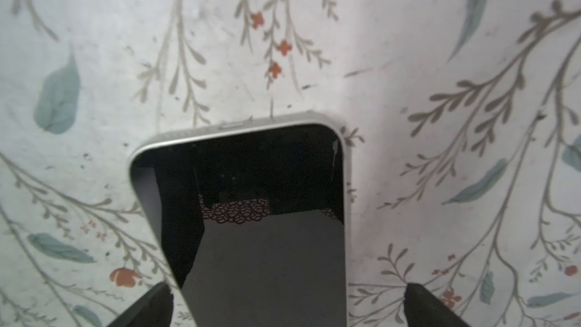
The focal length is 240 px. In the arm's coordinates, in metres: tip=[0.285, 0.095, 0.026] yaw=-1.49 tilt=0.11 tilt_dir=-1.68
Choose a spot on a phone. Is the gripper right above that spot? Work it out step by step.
Phone: pixel (241, 192)
Spot straight below the gripper: (287, 268)
Gap right in the picture ≈ -0.018 m
Gap up in the picture ≈ 0.039 m
Picture right, in the arm's axes = (cos(yaw), sin(yaw)) = (cos(-1.49), sin(-1.49)) = (0.081, -0.997)
Picture up, in the arm's axes = (-sin(yaw), cos(yaw)) = (0.997, 0.081)
Move = gap right * picture right + gap up * picture up = -0.018 * (0.081, -0.997) + 0.039 * (0.997, 0.081) = (0.037, 0.021) m
New position = tip + move = (0.285, 0.095) + (0.037, 0.021) = (0.322, 0.116) m
Length of the move = sqrt(0.037^2 + 0.021^2) = 0.043 m
Lined up (within 0.02 m)? 0.043 >= 0.02, so no
